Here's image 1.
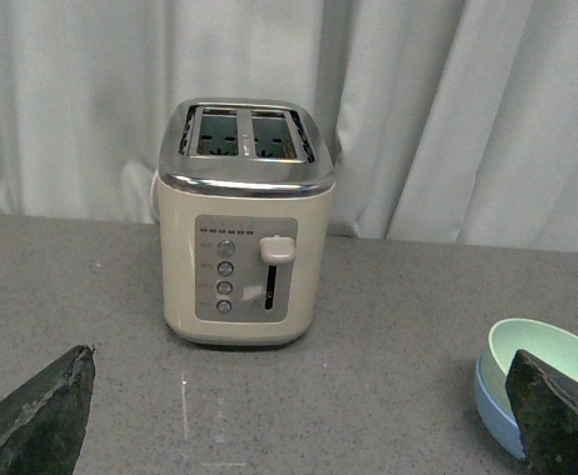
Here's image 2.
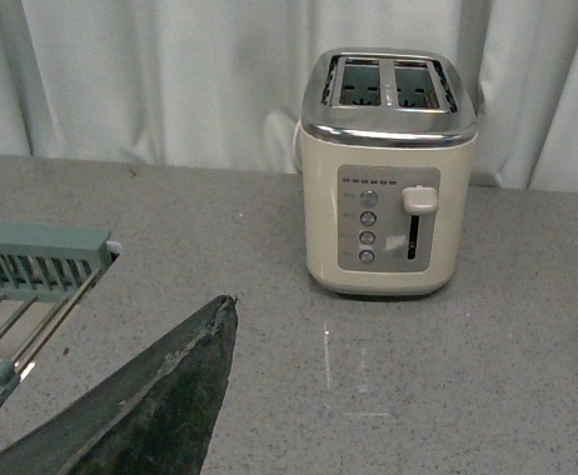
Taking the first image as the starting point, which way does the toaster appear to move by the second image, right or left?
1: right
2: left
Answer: 1
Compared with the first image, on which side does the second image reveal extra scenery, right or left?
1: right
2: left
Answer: 2
